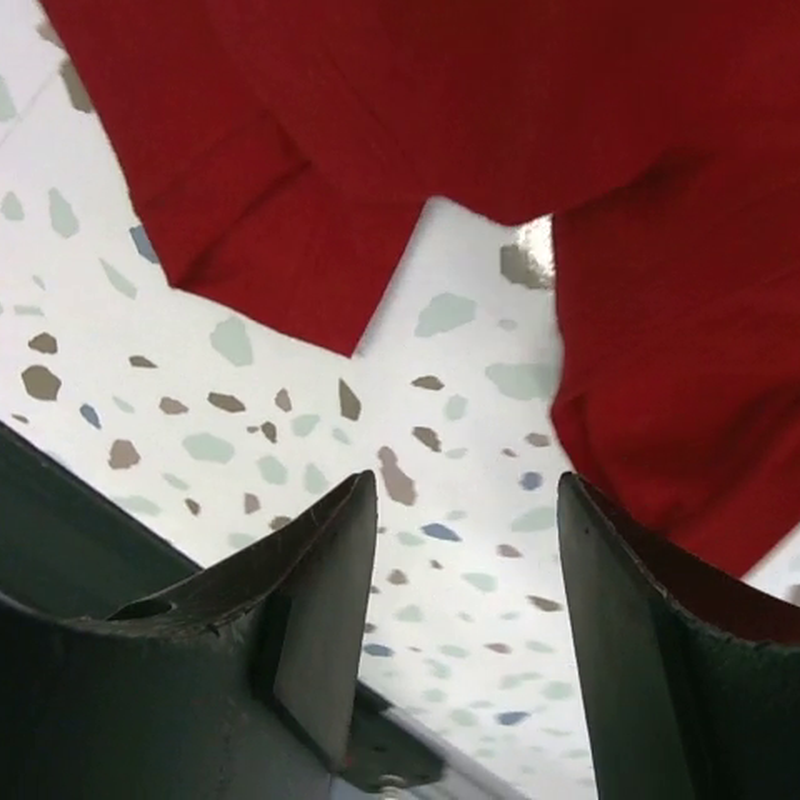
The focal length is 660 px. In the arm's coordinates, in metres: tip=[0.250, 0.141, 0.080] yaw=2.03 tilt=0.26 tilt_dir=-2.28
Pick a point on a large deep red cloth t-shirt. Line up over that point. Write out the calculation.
Large deep red cloth t-shirt: pixel (760, 174)
Where the gripper would land: (491, 331)
Gap right in the picture ≈ 0.065 m
Gap up in the picture ≈ 0.056 m
Picture right, in the arm's axes = (cos(yaw), sin(yaw)) = (cos(2.03), sin(2.03)) = (-0.443, 0.896)
Picture up, in the arm's axes = (-sin(yaw), cos(yaw)) = (-0.896, -0.443)
Move = gap right × picture right + gap up × picture up = 0.065 × (-0.443, 0.896) + 0.056 × (-0.896, -0.443) = (-0.079, 0.033) m
New position = tip + move = (0.250, 0.141) + (-0.079, 0.033) = (0.171, 0.174) m
Distance to move = √((-0.079)² + 0.033²) = 0.086 m
Lined up before moving (within 0.02 m)? 0.086 ≥ 0.02, so no
